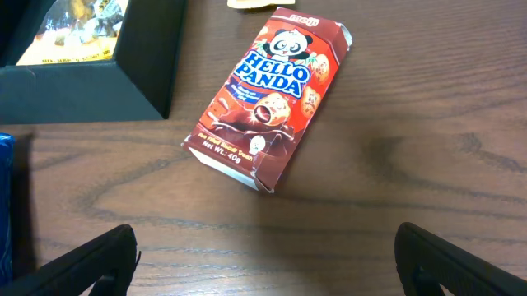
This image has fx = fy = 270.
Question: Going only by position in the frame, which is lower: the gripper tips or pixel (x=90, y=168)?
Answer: The gripper tips.

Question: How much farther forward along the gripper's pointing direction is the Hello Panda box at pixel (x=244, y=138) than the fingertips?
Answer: 9.2 cm.

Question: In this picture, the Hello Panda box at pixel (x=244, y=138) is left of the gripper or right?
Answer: Left.

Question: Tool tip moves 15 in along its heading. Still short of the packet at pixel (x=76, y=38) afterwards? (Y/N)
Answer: N.

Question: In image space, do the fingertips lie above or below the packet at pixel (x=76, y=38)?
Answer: Below.

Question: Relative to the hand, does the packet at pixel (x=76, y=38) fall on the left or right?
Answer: Left.

